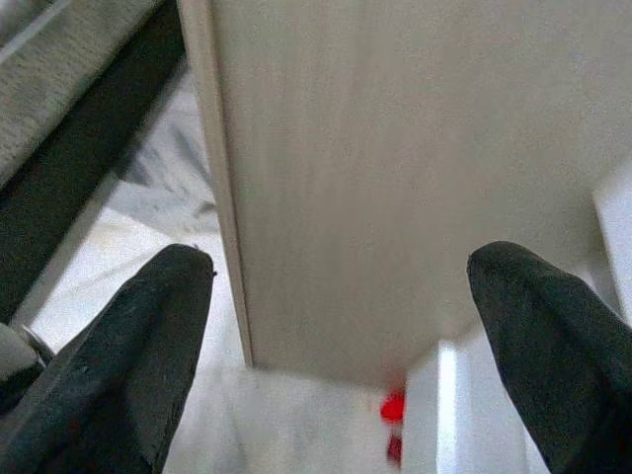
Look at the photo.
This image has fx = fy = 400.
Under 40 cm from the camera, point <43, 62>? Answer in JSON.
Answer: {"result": false}
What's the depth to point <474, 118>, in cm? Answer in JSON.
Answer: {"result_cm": 21.7}
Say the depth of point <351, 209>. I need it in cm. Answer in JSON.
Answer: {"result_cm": 30.8}
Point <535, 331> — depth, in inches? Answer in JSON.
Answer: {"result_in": 3.0}
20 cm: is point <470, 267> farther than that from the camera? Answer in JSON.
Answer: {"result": false}
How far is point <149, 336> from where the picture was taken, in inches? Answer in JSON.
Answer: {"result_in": 2.5}
